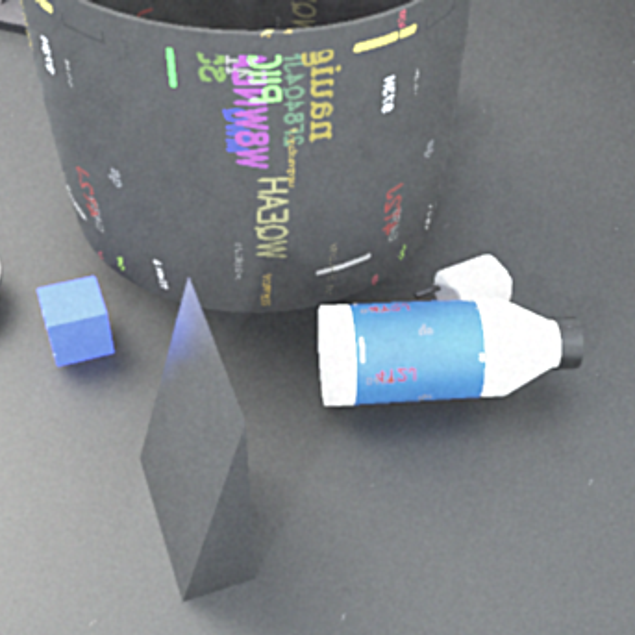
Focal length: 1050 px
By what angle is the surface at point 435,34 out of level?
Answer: 90°
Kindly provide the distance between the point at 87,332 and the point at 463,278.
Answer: 22.1 cm
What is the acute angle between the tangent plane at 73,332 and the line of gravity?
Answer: 1°
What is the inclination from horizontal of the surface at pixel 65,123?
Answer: 88°
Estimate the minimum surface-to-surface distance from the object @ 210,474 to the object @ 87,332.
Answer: 8.0 cm
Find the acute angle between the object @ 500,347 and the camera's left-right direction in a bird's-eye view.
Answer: 5°
